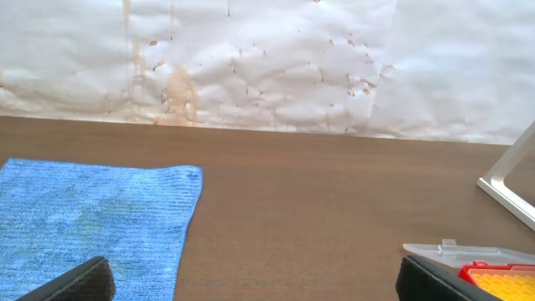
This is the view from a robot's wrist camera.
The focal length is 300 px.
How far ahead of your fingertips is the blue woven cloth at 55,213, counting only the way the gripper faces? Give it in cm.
20.4 cm
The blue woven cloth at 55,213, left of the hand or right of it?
left
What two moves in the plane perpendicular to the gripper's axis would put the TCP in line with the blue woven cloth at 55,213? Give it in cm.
left by 24.7 cm / down by 13.6 cm
